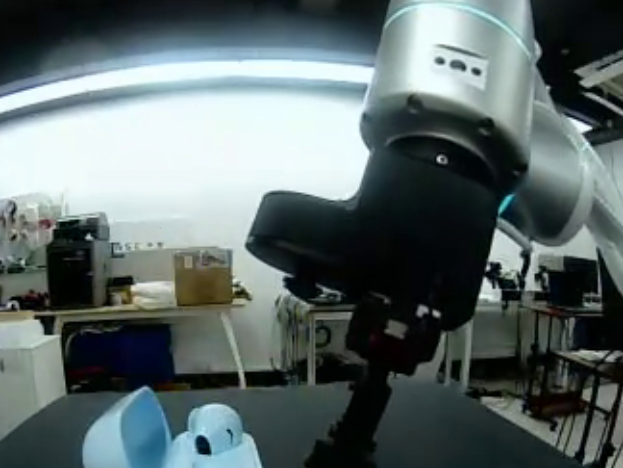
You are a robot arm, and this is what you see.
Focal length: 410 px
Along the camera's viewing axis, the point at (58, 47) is 2.549 meters out.
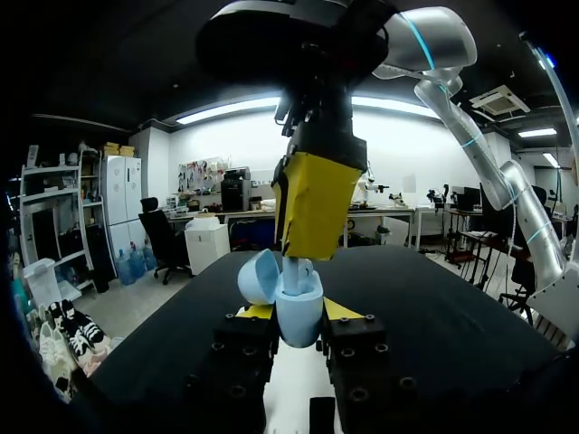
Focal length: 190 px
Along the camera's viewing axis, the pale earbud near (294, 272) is 0.090 meters out.
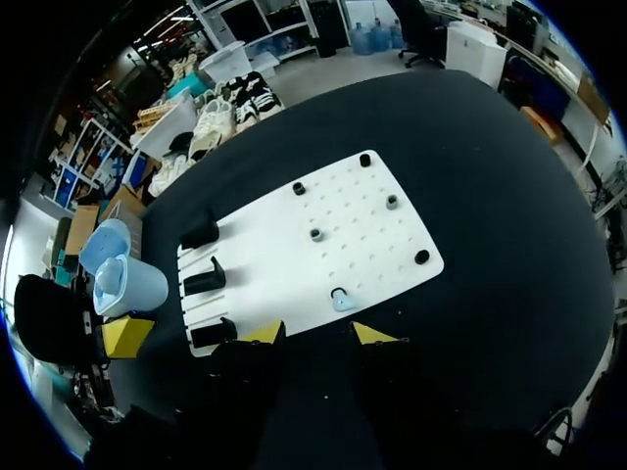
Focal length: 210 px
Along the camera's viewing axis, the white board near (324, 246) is 0.199 meters out.
